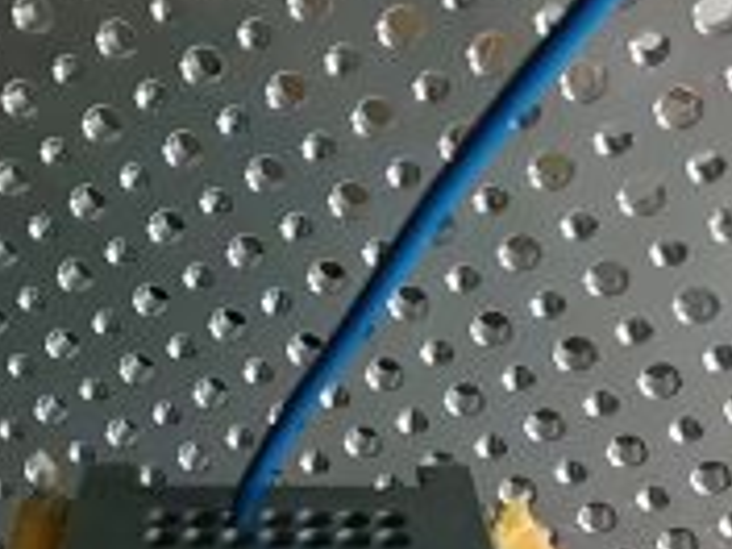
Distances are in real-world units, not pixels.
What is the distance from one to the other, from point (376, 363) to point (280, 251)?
0.038 m

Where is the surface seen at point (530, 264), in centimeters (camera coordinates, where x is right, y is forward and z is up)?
(3.7, 29.1, 0.2)

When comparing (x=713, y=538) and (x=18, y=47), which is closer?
(x=18, y=47)

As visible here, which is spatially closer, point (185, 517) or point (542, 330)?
point (185, 517)

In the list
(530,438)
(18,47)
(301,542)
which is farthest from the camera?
(530,438)

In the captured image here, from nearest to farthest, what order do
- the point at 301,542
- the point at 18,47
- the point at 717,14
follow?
the point at 301,542, the point at 717,14, the point at 18,47

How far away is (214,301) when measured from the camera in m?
0.303

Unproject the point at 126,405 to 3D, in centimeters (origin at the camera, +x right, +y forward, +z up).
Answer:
(-6.2, 31.8, -3.4)

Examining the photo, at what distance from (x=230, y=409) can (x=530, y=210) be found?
3.57 inches

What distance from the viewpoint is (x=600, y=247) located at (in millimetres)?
285

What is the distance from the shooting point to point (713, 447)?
0.300 meters

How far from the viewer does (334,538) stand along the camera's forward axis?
118mm

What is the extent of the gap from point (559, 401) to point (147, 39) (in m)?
0.127

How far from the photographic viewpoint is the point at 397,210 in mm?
287

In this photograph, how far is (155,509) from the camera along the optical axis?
0.403 ft

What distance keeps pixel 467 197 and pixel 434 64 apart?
31 millimetres

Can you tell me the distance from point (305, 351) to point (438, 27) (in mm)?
85

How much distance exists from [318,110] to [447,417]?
8.2 cm

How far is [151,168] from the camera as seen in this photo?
0.291 metres

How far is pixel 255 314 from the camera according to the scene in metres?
0.302

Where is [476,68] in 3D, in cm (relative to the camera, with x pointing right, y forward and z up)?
(2.3, 27.4, 4.4)

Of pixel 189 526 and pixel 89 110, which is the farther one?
pixel 89 110

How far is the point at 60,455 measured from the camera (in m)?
0.326
